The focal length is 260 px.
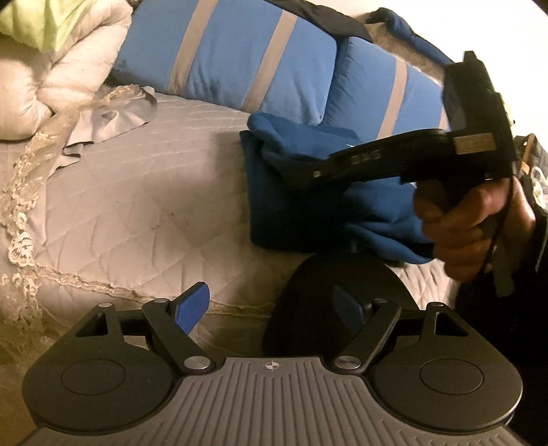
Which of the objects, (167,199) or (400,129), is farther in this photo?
(400,129)

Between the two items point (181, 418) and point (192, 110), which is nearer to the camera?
point (181, 418)

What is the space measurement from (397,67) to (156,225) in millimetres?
720

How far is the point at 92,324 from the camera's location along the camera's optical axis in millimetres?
73

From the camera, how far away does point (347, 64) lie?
539mm

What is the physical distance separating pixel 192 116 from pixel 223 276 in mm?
379

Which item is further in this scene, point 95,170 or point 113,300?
point 95,170

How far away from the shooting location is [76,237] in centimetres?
17.7

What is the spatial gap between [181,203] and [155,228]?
0.142 feet

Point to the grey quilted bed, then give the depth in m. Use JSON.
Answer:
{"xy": [154, 191], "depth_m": 0.250}

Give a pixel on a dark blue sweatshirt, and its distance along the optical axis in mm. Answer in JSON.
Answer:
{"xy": [290, 205], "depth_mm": 249}

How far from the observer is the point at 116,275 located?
0.177 m

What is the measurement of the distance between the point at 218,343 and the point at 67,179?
0.235 meters

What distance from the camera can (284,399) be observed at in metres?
0.048

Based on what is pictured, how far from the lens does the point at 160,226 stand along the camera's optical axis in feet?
0.724

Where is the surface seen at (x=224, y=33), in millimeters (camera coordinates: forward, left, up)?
(436, 105, 435)

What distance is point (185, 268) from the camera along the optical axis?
203 millimetres

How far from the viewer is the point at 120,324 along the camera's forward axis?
2.90 inches

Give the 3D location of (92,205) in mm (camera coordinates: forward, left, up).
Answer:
(205, 176, 23)
